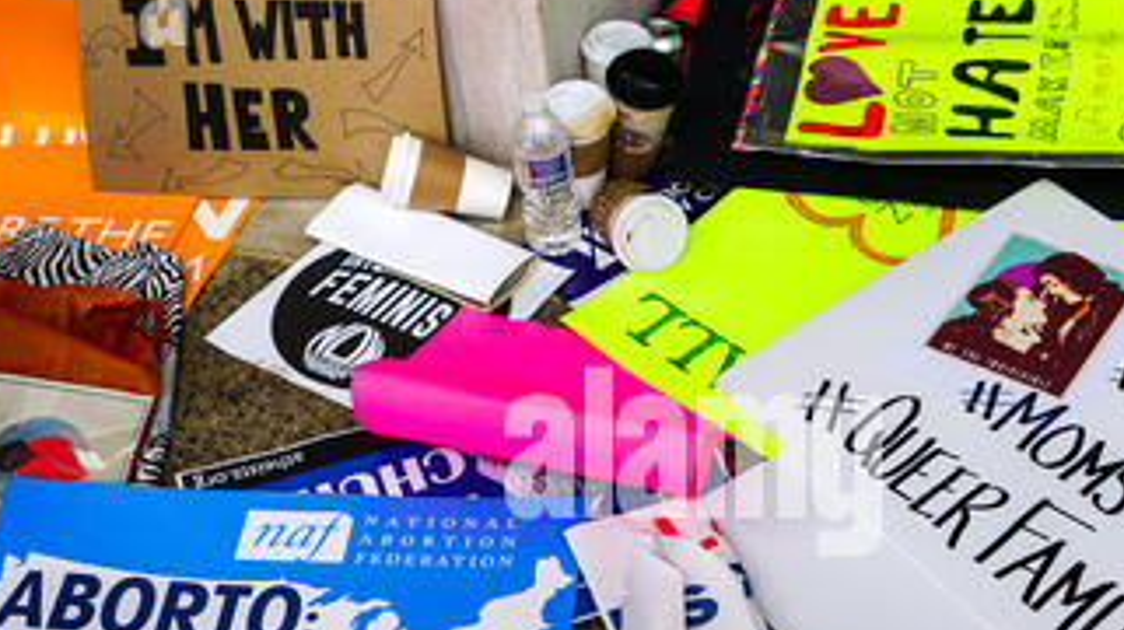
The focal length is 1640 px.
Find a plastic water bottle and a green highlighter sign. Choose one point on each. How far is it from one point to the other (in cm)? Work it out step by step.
Plastic water bottle: at (544, 180), depth ≈ 181.6 cm
Green highlighter sign: at (989, 75), depth ≈ 190.8 cm
Offset in the image plane ≈ 53.0 cm
Depth offset = 190.8 - 181.6 = 9.2 cm
Straight-line distance = √(offset in the image plane² + depth offset²) = √(53.0² + 9.2²) = 53.8 cm
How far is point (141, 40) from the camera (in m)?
1.869
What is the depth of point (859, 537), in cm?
158.4
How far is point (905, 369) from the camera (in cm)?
170.1
